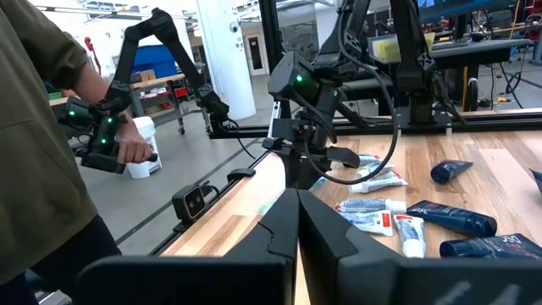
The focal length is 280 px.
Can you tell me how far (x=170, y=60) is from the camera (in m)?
3.645

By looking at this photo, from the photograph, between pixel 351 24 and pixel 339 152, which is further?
pixel 351 24

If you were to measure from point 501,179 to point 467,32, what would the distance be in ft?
3.537

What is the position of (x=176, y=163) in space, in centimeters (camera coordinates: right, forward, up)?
(-113.9, 331.8, -11.5)

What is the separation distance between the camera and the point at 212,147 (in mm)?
3680

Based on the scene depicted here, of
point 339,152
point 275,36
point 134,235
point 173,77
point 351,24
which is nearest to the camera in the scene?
point 339,152

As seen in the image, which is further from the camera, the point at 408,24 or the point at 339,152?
the point at 408,24

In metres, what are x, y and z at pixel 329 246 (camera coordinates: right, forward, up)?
(0.014, 0.064, -0.022)

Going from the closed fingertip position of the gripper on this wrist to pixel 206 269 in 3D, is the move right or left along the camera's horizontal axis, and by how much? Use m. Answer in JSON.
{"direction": "left", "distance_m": 0.019}

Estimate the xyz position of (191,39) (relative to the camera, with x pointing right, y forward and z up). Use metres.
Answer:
(-1.503, 5.201, 2.177)

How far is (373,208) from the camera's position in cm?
39.9

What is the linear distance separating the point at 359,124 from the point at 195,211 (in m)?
0.484

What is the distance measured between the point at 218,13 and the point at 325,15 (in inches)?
73.99

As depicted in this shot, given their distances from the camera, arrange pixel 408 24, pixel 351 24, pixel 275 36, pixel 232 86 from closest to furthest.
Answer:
pixel 351 24, pixel 408 24, pixel 275 36, pixel 232 86

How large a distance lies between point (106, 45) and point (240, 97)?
8.492ft

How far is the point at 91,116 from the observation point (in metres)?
0.548

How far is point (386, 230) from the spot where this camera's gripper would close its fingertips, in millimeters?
298

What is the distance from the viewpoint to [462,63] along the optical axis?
1.025 meters

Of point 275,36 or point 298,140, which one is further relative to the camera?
point 275,36

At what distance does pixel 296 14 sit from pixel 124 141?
204.86 inches

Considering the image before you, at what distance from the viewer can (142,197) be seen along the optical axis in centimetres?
257.7

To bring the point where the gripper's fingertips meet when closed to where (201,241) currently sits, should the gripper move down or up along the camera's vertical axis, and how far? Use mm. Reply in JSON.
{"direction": "down", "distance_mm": 111}

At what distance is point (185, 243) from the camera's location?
0.410 m

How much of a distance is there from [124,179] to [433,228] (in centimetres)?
331.7

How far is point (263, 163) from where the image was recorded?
0.659m

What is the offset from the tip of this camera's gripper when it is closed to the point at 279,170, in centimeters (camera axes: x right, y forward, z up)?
(0.7, 49.8, -1.7)

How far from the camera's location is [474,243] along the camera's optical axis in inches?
11.44
